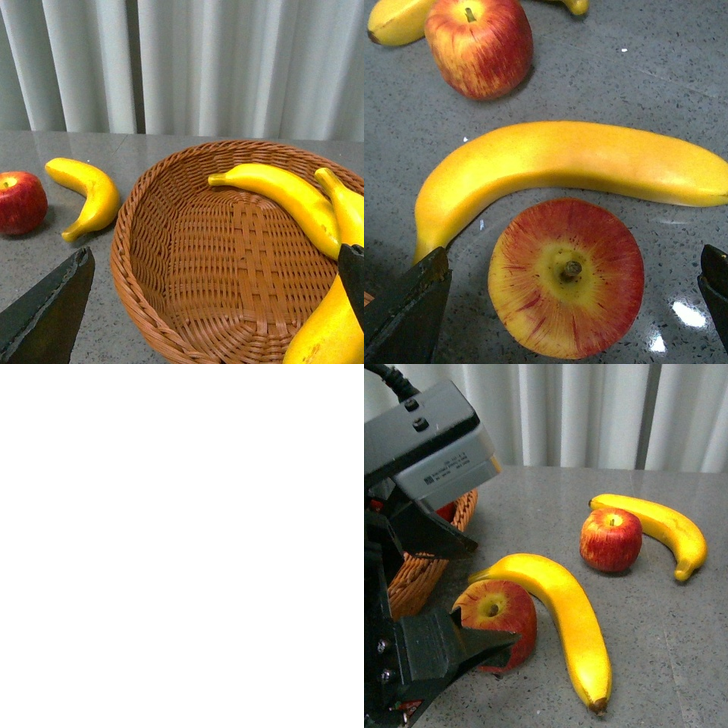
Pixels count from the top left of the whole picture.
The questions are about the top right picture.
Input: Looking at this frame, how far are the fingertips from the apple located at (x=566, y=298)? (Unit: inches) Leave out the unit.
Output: 1.0
